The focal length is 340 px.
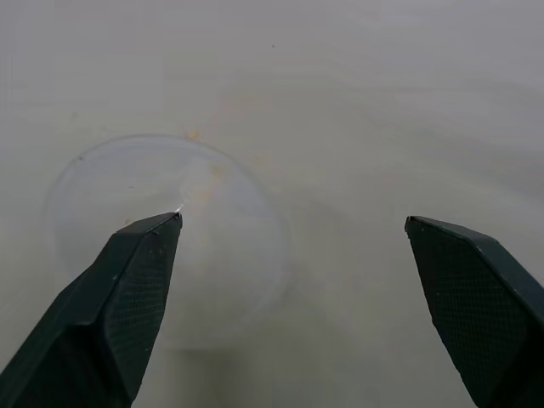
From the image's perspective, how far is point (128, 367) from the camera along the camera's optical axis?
6.4 centimetres

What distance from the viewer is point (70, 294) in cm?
6.0

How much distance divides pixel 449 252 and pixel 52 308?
83 millimetres

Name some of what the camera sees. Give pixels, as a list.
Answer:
- clear funnel (216,254)

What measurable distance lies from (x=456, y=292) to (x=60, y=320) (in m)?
0.080

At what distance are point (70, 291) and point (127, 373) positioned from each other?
1.9cm

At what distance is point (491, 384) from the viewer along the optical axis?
6.4cm

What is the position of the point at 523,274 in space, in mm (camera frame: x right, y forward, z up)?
(49, 64, -13)

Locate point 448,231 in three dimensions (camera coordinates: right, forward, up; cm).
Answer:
(4.2, 8.0, -0.6)

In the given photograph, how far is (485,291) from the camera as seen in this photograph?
6.6cm

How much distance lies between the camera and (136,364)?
2.67 inches

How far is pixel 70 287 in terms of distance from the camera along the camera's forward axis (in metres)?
0.062

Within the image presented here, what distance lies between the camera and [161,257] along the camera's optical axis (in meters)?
0.083

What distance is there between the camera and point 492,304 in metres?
0.064
